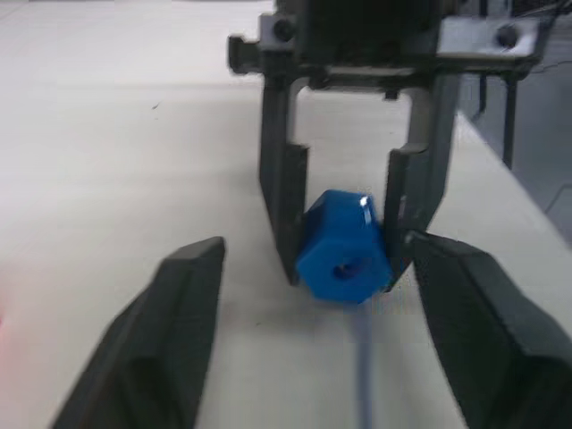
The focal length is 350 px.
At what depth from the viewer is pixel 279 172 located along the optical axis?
0.108m

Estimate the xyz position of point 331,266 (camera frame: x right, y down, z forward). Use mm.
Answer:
(14, 17, 111)

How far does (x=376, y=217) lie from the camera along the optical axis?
12.0 cm

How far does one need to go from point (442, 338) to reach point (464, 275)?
0.76 inches

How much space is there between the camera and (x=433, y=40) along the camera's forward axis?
0.091 meters

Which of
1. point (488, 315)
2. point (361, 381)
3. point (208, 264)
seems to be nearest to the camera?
point (488, 315)

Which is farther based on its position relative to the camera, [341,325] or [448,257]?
[341,325]

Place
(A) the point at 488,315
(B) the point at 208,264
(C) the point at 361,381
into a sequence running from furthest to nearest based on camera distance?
(C) the point at 361,381, (B) the point at 208,264, (A) the point at 488,315

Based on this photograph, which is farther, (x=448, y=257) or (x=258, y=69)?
(x=258, y=69)

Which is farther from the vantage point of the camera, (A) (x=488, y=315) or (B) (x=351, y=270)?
(B) (x=351, y=270)

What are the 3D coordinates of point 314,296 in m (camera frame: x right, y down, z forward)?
(0.010, 0.031, 0.130)

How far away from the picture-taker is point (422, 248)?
0.088 metres

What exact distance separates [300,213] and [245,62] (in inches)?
1.94

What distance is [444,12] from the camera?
0.091 m

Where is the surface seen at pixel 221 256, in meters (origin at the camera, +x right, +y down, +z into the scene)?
(-0.017, 0.012, 0.093)

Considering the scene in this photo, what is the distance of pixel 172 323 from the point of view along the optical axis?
0.201ft

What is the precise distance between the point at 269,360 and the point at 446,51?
0.343 feet

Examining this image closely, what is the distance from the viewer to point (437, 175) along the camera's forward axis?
0.105 m

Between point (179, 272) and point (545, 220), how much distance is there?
17.1cm

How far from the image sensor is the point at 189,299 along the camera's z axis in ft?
0.223

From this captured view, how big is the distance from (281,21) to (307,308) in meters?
0.092

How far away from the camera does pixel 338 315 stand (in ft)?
0.413

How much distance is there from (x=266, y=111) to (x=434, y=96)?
0.050m
